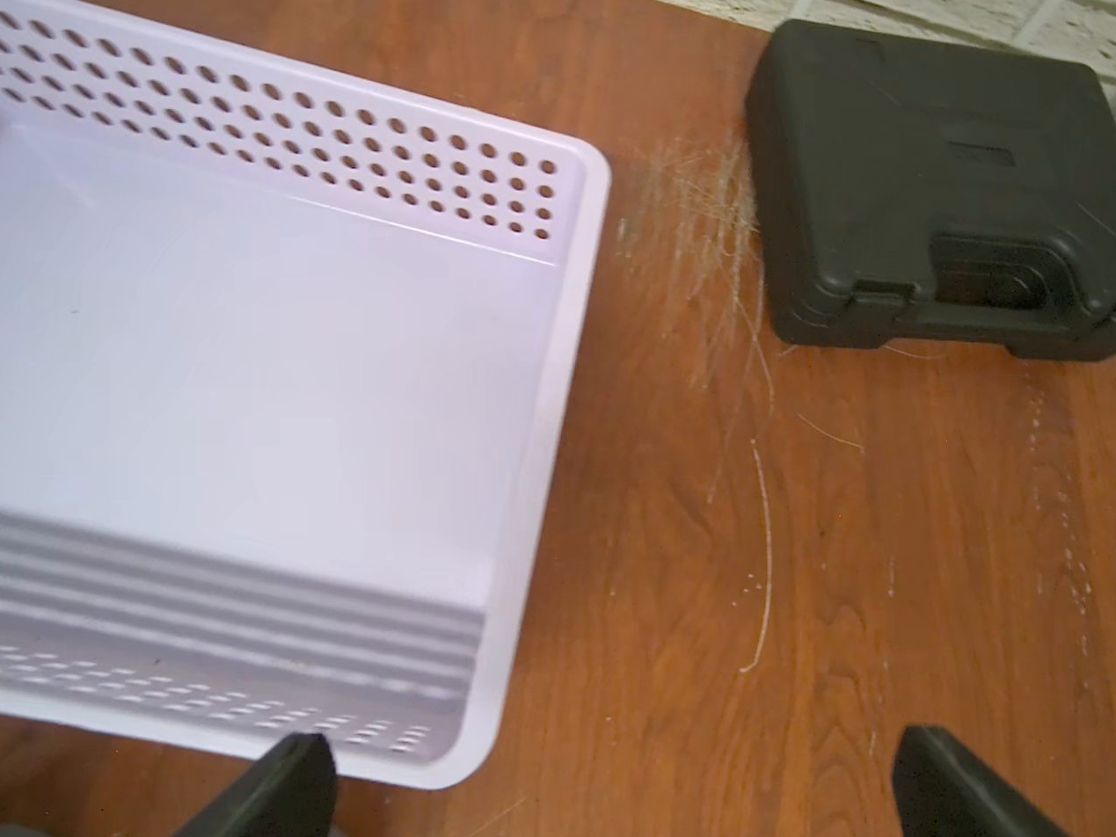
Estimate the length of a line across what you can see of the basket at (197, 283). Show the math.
Actual size ≈ 26.0 cm
Opposite edges: (78, 725), (213, 40)
Size in the image = √((213 − 78)² + (725 − 40)²) = 698 px
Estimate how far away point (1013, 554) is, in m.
0.340
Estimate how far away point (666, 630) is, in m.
0.290
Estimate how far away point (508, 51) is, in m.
0.403
